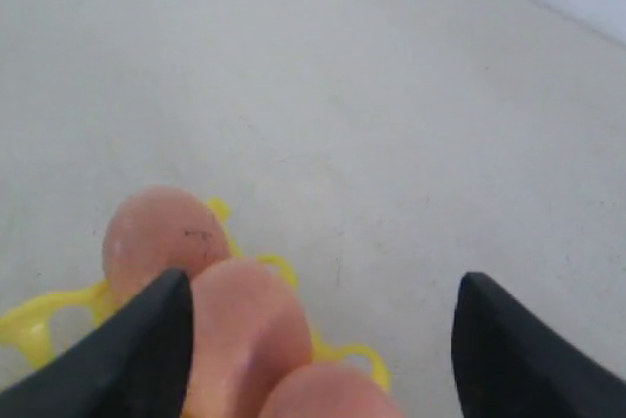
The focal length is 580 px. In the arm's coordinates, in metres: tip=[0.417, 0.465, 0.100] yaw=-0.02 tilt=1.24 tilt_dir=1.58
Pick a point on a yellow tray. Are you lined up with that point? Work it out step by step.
Yellow tray: pixel (24, 329)
Spot straight below the gripper: (334, 406)
Error right in the image ~ -0.111 m
Error up in the image ~ 0.050 m
Image right, in the arm's axes = (cos(yaw), sin(yaw)) = (cos(-0.02), sin(-0.02)) = (1.000, -0.020)
Image up, in the arm's axes = (-sin(yaw), cos(yaw)) = (0.020, 1.000)
Move = error right * image right + error up * image up = -0.111 * (1.000, -0.020) + 0.050 * (0.020, 1.000) = (-0.110, 0.052) m
Goal = tip + move = (0.417, 0.465) + (-0.110, 0.052) = (0.307, 0.517) m
Distance to move = sqrt((-0.110)**2 + 0.052**2) = 0.122 m
Lined up (within 0.02 m)? 0.122 >= 0.02, so no
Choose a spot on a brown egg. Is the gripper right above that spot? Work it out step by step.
Brown egg: pixel (161, 230)
Spot straight below the gripper: (334, 406)
Error right in the image ~ -0.056 m
Error up in the image ~ 0.060 m
Image right, in the arm's axes = (cos(yaw), sin(yaw)) = (cos(-0.02), sin(-0.02)) = (1.000, -0.020)
Image up, in the arm's axes = (-sin(yaw), cos(yaw)) = (0.020, 1.000)
Move = error right * image right + error up * image up = -0.056 * (1.000, -0.020) + 0.060 * (0.020, 1.000) = (-0.055, 0.061) m
Goal = tip + move = (0.417, 0.465) + (-0.055, 0.061) = (0.362, 0.526) m
Distance to move = sqrt((-0.055)**2 + 0.061**2) = 0.082 m
Lined up (within 0.02 m)? 0.082 >= 0.02, so no
